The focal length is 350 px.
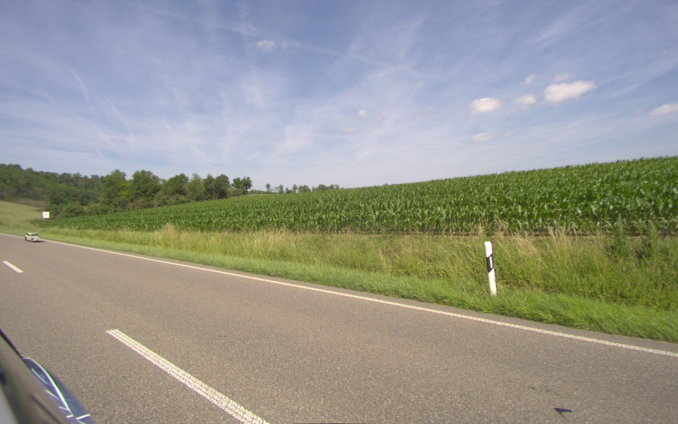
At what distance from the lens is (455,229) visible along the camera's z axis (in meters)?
12.2

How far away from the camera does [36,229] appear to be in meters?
21.2

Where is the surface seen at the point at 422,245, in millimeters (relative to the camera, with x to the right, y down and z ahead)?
(2497, 958, 9940)

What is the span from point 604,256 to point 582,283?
110cm

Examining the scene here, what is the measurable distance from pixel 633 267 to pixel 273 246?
986 centimetres

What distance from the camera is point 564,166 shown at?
30.2m

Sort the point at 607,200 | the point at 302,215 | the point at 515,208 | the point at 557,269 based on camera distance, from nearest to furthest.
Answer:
1. the point at 557,269
2. the point at 607,200
3. the point at 515,208
4. the point at 302,215

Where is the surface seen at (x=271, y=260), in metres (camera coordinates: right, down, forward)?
(-2.02, 1.56, 11.48)

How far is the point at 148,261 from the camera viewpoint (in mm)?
12389

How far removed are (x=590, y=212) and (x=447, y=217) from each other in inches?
142

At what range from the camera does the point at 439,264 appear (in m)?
8.21

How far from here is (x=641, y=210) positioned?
29.3 feet

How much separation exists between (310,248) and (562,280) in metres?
6.88

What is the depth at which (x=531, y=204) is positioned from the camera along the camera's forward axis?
33.9 ft

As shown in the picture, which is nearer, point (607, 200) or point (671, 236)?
point (671, 236)

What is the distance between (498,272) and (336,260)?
4.16 metres

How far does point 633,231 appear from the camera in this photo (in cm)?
806

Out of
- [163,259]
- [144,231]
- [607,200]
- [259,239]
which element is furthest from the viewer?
[144,231]

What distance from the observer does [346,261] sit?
9352mm

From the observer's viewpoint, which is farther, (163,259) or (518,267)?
(163,259)

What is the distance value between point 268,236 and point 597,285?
12.1 metres

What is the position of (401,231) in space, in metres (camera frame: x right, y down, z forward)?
(2.28, 0.70, 11.92)

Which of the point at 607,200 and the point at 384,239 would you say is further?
the point at 384,239
